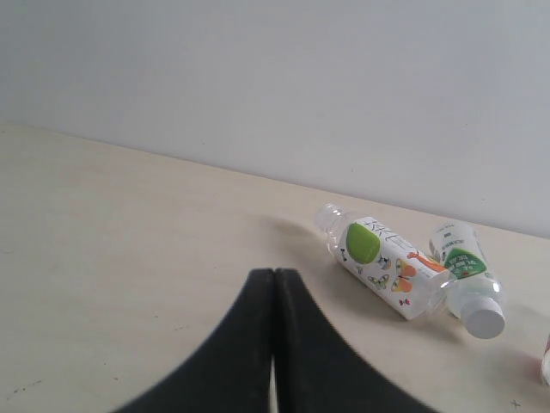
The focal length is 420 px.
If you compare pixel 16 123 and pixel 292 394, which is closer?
pixel 292 394

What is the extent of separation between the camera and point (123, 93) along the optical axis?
0.66 metres

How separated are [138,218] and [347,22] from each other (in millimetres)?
403

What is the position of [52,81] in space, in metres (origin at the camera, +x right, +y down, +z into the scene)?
(-0.337, -0.162, 0.652)

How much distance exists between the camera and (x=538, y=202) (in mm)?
779

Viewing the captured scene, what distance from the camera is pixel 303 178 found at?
2.444ft

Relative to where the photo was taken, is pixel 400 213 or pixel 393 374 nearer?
pixel 393 374

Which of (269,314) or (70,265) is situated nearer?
(269,314)

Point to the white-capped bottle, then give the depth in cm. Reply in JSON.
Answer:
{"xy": [464, 271], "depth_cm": 45.1}

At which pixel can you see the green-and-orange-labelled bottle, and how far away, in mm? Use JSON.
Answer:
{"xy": [387, 268], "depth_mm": 459}

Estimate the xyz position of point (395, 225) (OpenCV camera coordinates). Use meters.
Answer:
(0.197, 0.062, 0.682)

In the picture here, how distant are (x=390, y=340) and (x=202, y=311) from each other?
194 millimetres

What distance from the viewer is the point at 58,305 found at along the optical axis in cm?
37.7

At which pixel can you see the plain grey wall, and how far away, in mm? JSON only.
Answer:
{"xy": [259, 86], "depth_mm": 662}

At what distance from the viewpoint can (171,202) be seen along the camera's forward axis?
57.9 centimetres

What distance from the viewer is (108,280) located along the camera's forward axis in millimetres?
417

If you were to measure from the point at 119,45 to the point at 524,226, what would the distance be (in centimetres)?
77.5

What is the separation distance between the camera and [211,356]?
7.4cm

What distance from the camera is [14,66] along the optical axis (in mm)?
641

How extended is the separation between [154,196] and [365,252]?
294mm
